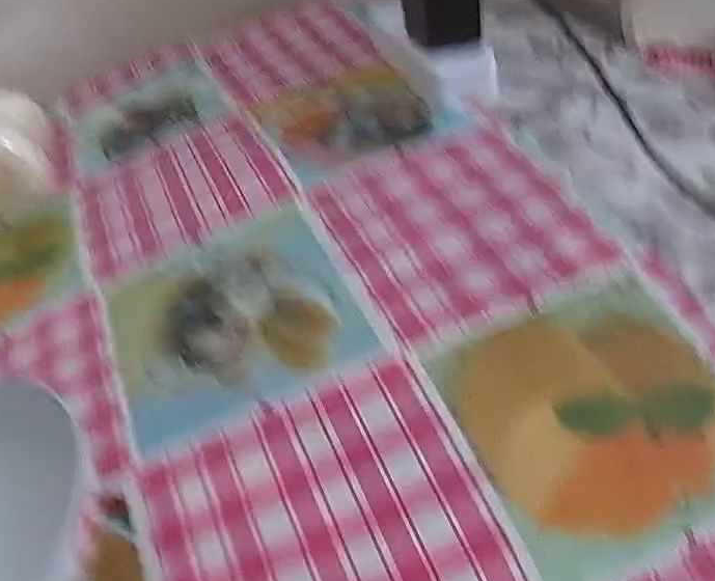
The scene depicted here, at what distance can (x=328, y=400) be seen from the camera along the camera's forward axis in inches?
10.07

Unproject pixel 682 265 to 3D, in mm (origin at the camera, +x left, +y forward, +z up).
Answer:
(-157, 281, 20)

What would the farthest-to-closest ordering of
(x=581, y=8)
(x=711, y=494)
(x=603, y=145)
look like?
(x=581, y=8)
(x=603, y=145)
(x=711, y=494)

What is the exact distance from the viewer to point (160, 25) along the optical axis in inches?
22.44

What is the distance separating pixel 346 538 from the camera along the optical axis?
0.702 ft

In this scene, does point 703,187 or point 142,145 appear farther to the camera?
point 142,145

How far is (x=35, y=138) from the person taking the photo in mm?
403

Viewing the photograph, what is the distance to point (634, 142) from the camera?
350 mm

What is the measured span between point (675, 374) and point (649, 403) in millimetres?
20

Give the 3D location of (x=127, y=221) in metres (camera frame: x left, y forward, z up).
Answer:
(0.134, 0.363, 0.045)

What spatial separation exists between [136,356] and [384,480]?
138mm

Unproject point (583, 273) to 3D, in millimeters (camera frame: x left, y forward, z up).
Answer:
(-105, 285, 12)

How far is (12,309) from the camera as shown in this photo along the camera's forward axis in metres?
0.334

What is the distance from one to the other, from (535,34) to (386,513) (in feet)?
1.296

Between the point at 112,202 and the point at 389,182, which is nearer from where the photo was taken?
the point at 389,182

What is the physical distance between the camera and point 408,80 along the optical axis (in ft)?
1.390

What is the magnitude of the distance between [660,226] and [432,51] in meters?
0.179

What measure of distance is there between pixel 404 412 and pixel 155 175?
0.787 feet

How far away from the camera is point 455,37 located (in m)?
0.380

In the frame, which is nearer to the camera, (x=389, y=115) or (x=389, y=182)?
(x=389, y=182)

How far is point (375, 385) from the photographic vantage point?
0.258 meters

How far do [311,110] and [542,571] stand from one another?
12.55 inches

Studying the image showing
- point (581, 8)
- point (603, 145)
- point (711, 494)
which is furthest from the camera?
point (581, 8)
